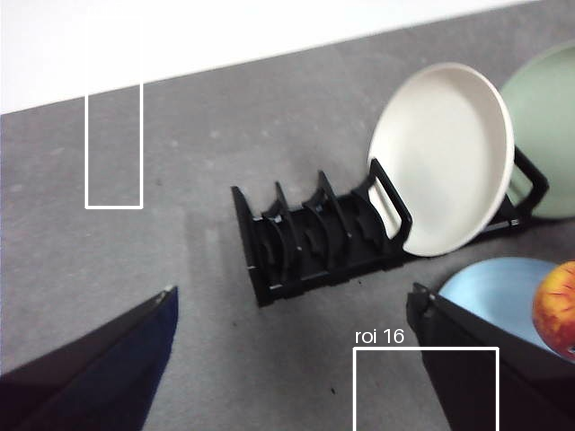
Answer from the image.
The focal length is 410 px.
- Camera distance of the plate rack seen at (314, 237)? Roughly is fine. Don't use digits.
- Forty-nine centimetres.
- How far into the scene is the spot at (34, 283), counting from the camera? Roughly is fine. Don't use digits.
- Fifty centimetres.
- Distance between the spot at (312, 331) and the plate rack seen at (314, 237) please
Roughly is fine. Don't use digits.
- Eleven centimetres.
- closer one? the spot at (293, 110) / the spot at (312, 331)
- The spot at (312, 331).
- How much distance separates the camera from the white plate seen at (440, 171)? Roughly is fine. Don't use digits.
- Forty-four centimetres.
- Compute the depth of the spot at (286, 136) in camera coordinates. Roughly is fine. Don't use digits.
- Sixty-four centimetres.
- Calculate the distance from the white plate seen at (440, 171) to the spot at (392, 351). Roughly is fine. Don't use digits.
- Twenty centimetres.
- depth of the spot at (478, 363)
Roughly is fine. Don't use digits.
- Nine centimetres.
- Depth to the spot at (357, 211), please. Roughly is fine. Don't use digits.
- Fifty-two centimetres.
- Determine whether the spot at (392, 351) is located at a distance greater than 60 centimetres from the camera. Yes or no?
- No.
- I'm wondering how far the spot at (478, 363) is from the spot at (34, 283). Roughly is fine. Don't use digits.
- Fifty-five centimetres.
